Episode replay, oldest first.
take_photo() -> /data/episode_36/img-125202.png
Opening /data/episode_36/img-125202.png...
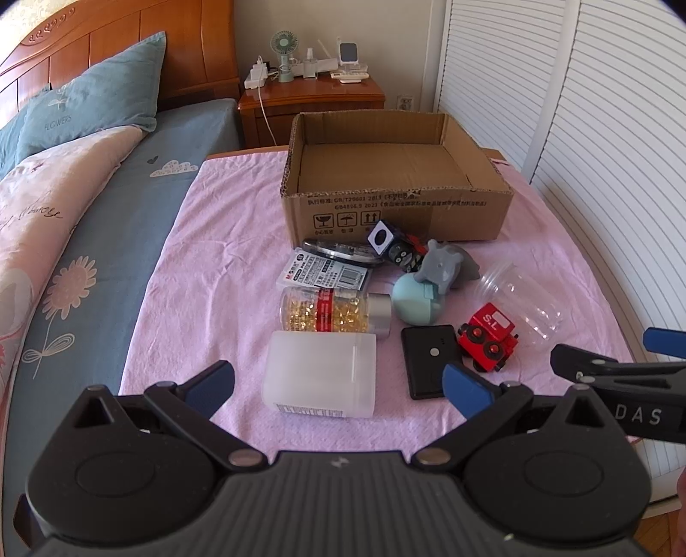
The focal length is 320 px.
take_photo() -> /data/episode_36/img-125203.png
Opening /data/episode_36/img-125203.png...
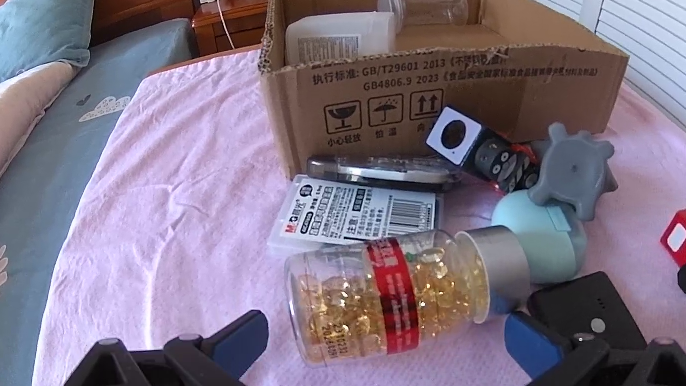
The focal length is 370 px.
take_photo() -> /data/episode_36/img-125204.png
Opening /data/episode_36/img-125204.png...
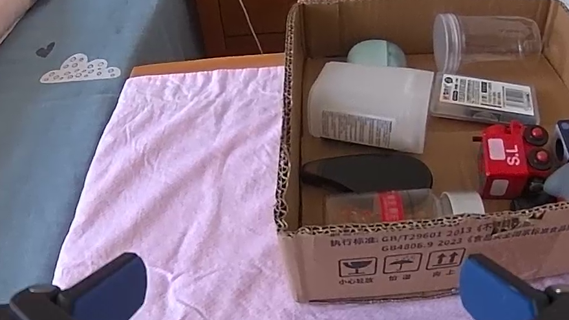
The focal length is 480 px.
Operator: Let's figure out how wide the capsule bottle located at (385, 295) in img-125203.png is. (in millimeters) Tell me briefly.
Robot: 43 millimeters or so.
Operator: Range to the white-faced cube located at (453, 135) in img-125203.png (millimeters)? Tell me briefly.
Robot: That's 202 millimeters.
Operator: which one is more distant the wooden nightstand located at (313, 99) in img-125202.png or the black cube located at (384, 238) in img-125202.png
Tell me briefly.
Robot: Probably the wooden nightstand.
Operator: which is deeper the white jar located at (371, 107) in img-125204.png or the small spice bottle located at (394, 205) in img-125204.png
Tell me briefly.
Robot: That would be the white jar.
